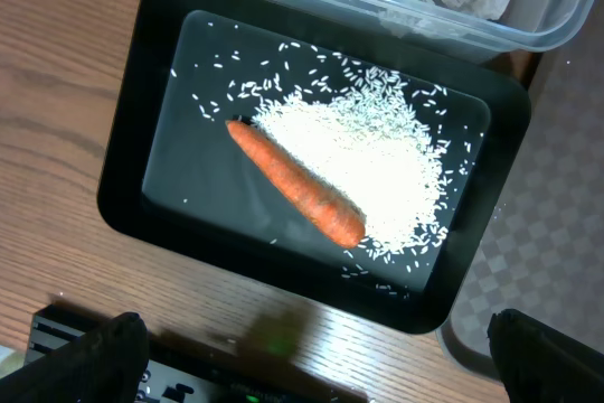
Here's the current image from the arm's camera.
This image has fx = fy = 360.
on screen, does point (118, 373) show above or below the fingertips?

Below

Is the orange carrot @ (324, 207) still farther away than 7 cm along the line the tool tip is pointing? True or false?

True

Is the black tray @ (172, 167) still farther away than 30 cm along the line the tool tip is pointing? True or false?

False

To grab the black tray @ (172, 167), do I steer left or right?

Left

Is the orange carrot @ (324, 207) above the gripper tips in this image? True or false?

True

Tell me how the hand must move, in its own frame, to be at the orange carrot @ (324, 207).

Right: 0.7 cm, down: 4.9 cm, forward: 16.9 cm

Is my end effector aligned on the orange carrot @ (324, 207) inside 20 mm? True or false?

False

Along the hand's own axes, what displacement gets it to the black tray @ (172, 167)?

Left: 11.7 cm, down: 3.3 cm, forward: 21.0 cm

